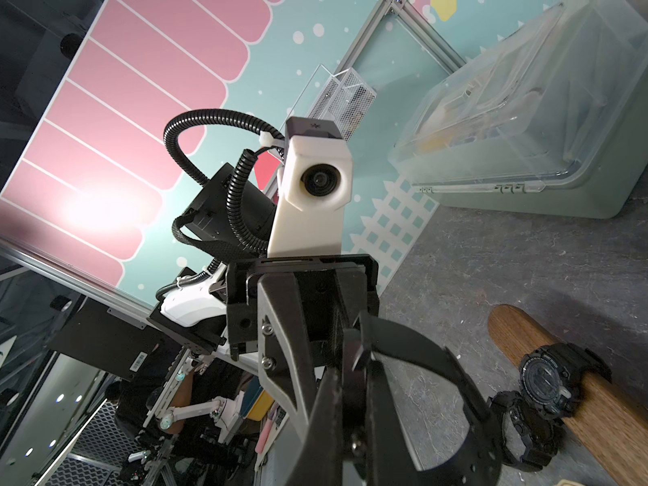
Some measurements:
what's the forward distance to the black watch at 553,368 from the fingertips along the tool axis
Give it in centimetres. Answer: 11.2cm
In image terms, is the black watch at 553,368 left of the end effector? Yes or no? Answer: No
